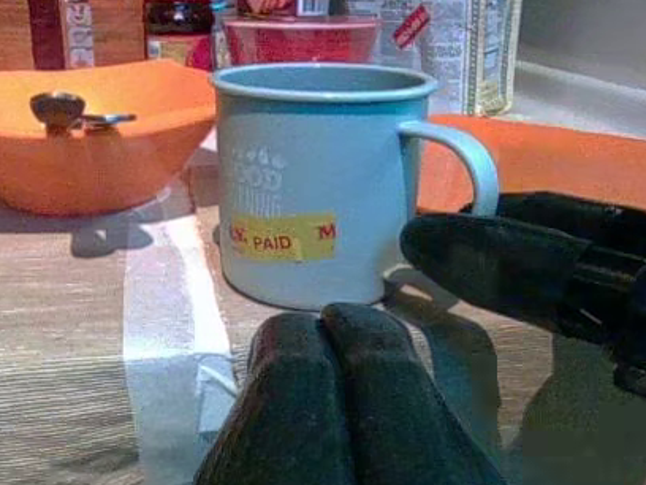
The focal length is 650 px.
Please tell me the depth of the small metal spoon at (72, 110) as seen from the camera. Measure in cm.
Somewhere near 26.5 centimeters.
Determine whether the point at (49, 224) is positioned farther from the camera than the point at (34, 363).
yes
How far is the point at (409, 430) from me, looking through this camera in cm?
6.5 centimeters.
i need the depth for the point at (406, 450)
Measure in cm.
6.2 centimeters from the camera.
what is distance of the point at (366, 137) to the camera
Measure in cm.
21.5 centimeters from the camera.
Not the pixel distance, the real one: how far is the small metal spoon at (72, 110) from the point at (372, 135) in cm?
The distance is about 13.2 centimeters.
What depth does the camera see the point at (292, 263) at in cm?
23.4 centimeters, roughly.
